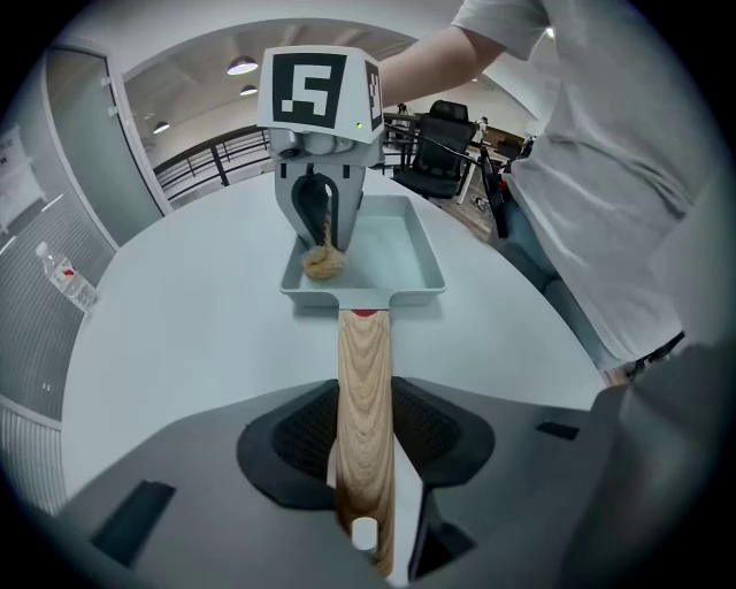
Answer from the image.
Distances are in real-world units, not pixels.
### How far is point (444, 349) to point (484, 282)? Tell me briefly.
Somewhere around 4.8 inches.

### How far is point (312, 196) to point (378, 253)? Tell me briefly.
Somewhere around 4.4 inches.

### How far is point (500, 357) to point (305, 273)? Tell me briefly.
Somewhere around 9.4 inches.

